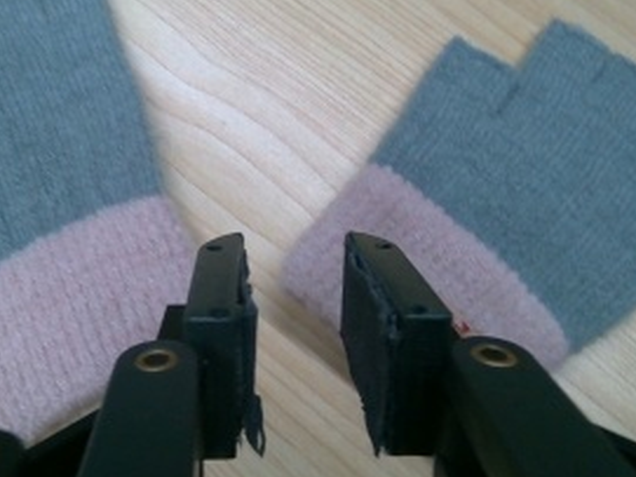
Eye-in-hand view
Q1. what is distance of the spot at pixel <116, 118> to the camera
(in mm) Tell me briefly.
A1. Around 175 mm.

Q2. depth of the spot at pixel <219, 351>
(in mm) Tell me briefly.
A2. It's 73 mm away.

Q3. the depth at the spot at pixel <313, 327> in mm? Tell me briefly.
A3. Its depth is about 166 mm.

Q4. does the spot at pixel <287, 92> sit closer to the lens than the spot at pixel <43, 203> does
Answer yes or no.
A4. no

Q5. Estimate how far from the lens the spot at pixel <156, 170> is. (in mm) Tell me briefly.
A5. Roughly 172 mm from the viewpoint.

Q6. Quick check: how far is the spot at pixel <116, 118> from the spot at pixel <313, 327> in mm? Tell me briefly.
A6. They're about 101 mm apart.

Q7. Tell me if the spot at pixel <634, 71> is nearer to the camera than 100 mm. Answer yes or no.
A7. no

